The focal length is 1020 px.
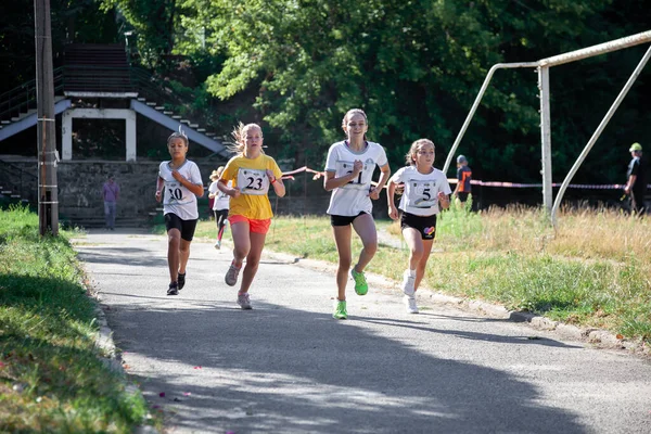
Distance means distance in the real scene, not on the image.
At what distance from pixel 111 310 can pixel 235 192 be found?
1857 millimetres

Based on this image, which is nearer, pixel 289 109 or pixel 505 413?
pixel 505 413

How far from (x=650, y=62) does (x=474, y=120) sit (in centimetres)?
703

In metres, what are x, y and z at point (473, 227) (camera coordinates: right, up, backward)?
(2.68, -0.19, -18.48)

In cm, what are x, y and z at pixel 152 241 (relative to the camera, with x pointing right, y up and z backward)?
(-440, -62, -2597)

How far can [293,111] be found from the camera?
128 ft

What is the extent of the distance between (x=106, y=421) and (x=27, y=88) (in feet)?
142

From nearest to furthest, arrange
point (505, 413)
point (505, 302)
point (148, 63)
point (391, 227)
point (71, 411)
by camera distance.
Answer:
point (71, 411), point (505, 413), point (505, 302), point (391, 227), point (148, 63)

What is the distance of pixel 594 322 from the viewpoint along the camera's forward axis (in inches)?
381

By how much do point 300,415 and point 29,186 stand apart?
39646 millimetres

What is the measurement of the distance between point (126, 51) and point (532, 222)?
3413cm

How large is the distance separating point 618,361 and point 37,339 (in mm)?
4554

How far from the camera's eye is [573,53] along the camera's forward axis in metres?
16.6

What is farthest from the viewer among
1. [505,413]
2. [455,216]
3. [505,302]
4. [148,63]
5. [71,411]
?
[148,63]

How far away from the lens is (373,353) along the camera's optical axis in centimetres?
832

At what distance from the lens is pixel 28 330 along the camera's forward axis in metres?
7.80

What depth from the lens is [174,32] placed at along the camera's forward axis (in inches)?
2029

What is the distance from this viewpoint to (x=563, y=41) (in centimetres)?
3897

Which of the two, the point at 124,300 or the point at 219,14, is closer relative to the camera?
the point at 124,300

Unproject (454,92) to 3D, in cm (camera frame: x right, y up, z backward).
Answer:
(493, 476, -3916)

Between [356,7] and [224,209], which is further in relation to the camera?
[356,7]

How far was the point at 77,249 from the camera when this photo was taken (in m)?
21.3

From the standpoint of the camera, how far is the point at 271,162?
10750mm
